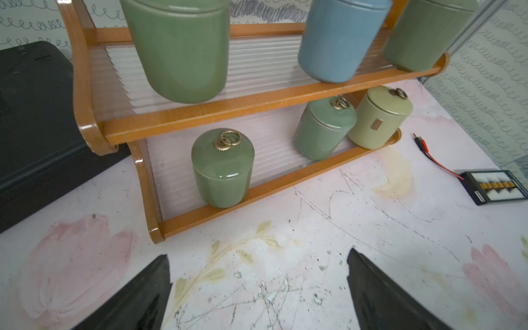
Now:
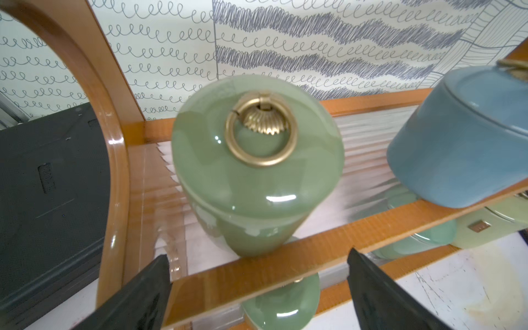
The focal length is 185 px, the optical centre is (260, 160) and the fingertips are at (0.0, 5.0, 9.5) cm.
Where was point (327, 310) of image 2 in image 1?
[269, 193]
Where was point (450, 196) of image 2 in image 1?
[331, 69]
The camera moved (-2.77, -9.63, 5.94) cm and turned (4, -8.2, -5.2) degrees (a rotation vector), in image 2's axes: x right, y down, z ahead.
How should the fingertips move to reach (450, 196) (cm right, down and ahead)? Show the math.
In image 1: (331, 69)
Lens distortion: small, but non-square pixels can throw off triangulation
Estimated depth ~ 13.9 cm
Right of the camera ~ 14.3 cm
Down from the camera ~ 2.5 cm
Offset = (right, down, depth) - fingertips = (14.3, 2.5, 13.9) - (0.0, 5.0, 9.5) = (14.3, -2.5, 4.4) cm
Between the fingers? no
